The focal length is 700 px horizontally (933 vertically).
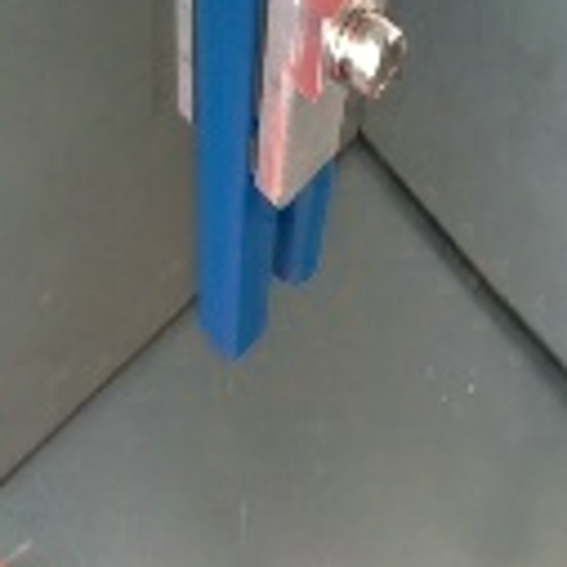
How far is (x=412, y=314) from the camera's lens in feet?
1.372

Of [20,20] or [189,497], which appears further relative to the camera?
[189,497]

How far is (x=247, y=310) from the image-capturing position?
0.175m

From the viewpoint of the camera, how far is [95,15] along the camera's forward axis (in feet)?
1.123

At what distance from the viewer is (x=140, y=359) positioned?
0.395 metres

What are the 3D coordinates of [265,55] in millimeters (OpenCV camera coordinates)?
(-3, -30, 124)

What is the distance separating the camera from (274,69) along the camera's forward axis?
0.402ft

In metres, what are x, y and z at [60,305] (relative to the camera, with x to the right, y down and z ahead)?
(-0.118, 0.009, 0.359)

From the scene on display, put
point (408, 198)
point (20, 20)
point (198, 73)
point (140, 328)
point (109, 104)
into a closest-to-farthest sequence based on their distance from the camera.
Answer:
point (198, 73), point (20, 20), point (109, 104), point (140, 328), point (408, 198)

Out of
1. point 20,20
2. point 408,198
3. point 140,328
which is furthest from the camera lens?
point 408,198

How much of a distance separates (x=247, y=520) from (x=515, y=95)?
9.09 inches

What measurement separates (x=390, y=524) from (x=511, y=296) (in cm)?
12.2

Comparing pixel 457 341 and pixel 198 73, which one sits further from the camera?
pixel 457 341

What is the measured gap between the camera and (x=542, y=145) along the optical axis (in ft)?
1.316

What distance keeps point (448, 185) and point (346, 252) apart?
6.7 centimetres

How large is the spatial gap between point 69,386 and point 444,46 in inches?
10.32

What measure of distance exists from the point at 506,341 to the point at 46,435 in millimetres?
262

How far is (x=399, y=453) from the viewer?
15.31 inches

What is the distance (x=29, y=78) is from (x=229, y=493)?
19.1cm

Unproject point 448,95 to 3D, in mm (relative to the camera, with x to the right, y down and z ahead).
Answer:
(97, -84, 425)

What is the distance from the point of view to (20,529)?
0.357m

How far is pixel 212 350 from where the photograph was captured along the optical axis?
0.401m
